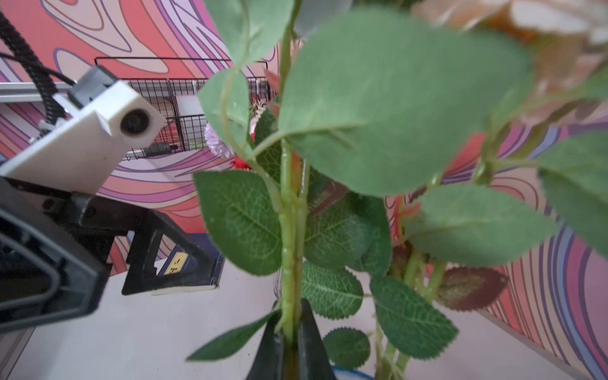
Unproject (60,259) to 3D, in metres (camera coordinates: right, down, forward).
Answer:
(-0.084, 0.024, 0.077)

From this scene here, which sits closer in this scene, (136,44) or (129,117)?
(129,117)

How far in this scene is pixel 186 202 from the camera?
1.956ft

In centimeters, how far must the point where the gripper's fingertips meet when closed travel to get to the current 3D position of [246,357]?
31.2

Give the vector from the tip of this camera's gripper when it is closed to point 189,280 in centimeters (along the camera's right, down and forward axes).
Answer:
(-8.0, 1.7, 7.5)

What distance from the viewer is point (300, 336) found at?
72 mm

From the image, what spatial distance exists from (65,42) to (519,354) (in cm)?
91.8

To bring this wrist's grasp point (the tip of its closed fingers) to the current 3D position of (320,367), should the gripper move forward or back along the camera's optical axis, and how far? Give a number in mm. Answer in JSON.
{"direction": "back", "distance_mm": 35}

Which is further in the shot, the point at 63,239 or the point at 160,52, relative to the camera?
the point at 160,52

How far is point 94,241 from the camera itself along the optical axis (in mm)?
167

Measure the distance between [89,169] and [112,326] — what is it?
38.2 centimetres

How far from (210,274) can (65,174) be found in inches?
4.58

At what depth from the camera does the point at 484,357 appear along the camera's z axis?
32.2cm

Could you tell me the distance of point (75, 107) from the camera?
0.450 feet

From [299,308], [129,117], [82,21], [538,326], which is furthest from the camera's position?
[82,21]

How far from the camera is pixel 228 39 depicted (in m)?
0.067

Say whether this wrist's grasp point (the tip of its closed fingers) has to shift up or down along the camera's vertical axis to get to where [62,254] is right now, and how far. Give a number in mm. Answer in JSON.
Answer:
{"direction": "up", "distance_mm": 28}

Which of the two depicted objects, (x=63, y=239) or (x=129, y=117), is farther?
(x=129, y=117)

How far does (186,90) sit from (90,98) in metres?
0.398

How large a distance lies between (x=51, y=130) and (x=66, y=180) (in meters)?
0.034

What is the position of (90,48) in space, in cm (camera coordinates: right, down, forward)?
(-39.3, -25.8, 41.3)

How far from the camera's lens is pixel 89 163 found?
0.150 m

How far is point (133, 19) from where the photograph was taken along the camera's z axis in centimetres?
43.0

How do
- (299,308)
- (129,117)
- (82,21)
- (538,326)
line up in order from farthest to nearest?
1. (82,21)
2. (538,326)
3. (129,117)
4. (299,308)

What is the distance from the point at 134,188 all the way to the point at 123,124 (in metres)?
0.473

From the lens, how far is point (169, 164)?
55.0 cm

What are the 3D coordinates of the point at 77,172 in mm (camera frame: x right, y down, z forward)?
(-148, -11, 146)
